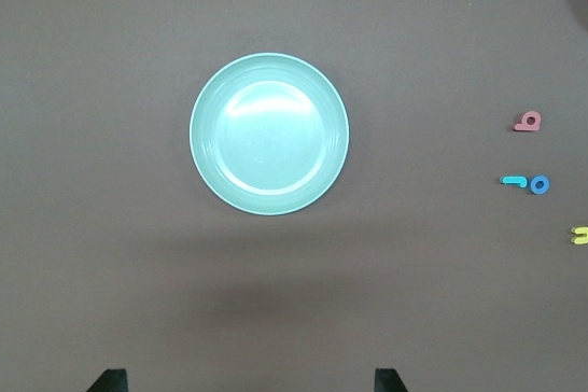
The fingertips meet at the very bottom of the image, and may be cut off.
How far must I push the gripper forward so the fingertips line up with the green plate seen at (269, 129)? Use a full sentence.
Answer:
Moving straight along its axis, the tool tip reaches the level of the green plate seen at (269, 129) after 15.1 inches.
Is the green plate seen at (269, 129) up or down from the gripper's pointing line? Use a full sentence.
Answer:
To aim directly at the green plate seen at (269, 129), the end effector must shift, in its own frame, up.
